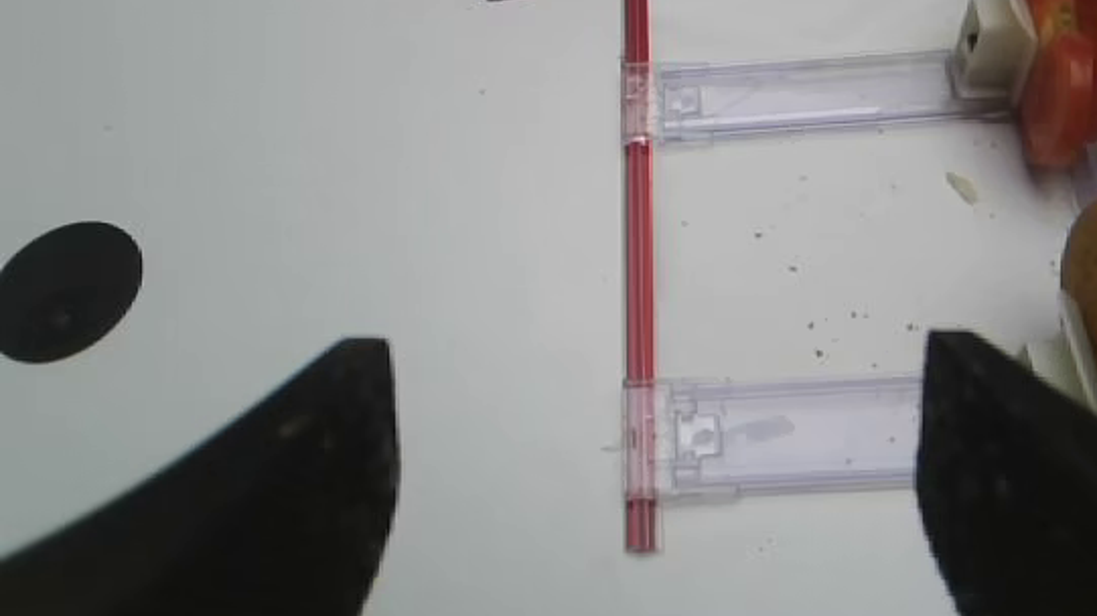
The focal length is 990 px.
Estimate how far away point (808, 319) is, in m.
0.352
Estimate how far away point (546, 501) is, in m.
0.326
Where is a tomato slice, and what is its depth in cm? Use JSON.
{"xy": [1051, 108], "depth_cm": 34.3}
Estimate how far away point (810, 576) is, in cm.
30.6
